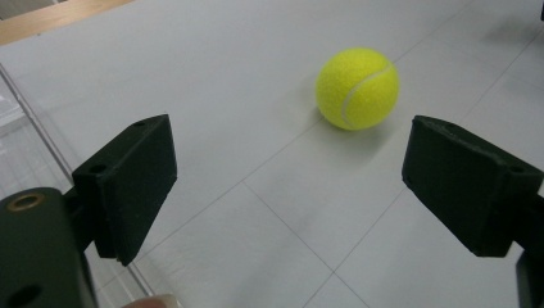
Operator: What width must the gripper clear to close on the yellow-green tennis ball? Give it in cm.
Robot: 6.2 cm
